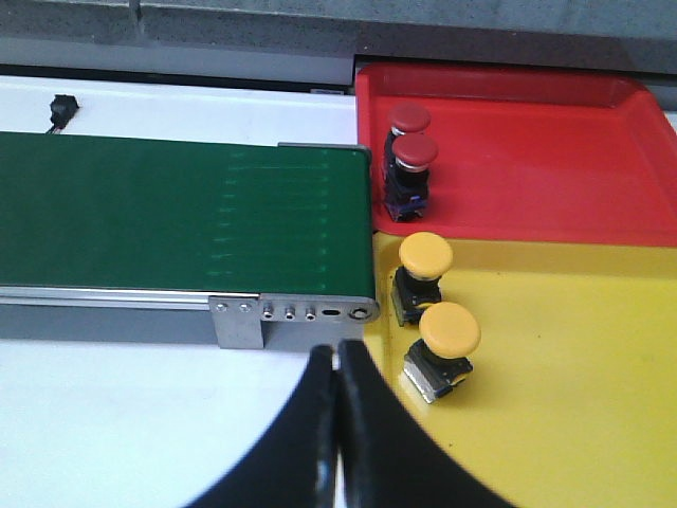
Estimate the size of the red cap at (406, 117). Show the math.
Actual span ≈ 3.6 cm
Opposite edges: (388, 117), (430, 117)
Span in pixels = 430 − 388 = 42 px
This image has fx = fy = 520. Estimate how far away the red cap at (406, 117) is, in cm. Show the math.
Depth = focal length × actual span / span in pixels = 520 × 3.6 / 42 = 44.6 cm
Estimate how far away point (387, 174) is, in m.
0.47
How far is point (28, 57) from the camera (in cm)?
58.5
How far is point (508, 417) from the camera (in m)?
0.37
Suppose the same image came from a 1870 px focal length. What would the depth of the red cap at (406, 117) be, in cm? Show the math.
Depth = focal length × actual span / span in pixels = 1870 × 3.6 / 42 = 160.3 cm
